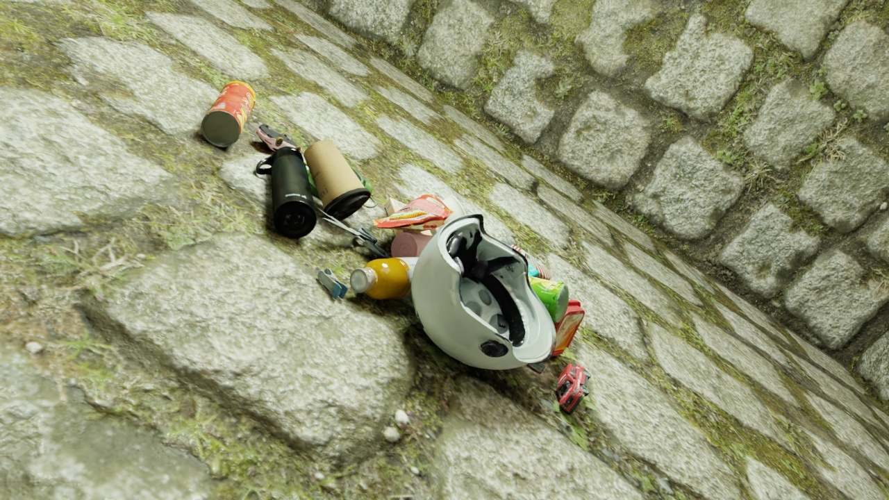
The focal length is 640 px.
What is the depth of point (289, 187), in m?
1.071
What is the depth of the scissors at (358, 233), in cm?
111.5
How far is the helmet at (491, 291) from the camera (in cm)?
100.2
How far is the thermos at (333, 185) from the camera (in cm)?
116.8
